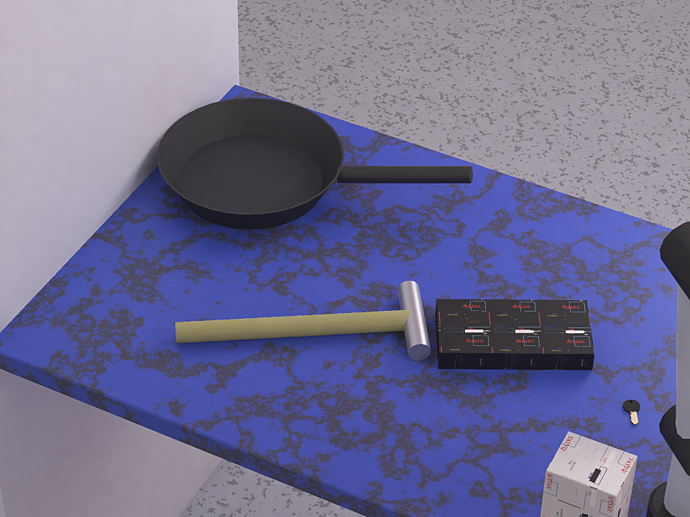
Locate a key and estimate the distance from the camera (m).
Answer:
[632, 409], 2.277 m

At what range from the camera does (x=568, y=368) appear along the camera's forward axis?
7.628ft

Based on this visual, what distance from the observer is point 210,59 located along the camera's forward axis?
263.9 cm

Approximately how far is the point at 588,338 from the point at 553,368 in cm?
5.3

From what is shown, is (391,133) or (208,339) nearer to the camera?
(208,339)

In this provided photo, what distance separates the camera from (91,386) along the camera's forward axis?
2.294 m

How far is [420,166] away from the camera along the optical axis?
2508 millimetres

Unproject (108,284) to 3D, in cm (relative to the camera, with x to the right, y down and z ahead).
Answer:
(-28.8, 3.2, 242.5)

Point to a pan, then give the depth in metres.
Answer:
(267, 163), 2.599 metres

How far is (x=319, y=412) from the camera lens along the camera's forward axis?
2269 millimetres

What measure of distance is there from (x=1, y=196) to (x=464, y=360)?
0.565m

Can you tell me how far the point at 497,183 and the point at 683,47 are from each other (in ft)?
5.058

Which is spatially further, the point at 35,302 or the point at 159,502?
the point at 159,502

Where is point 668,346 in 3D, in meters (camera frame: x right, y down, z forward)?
(0.384, 0.105, 2.360)

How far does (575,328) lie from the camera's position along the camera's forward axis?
7.677ft

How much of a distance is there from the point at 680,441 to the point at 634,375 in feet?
0.941

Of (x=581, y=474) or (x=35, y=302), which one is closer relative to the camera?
(x=581, y=474)

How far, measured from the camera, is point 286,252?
2475 mm

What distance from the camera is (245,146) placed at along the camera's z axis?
2625mm
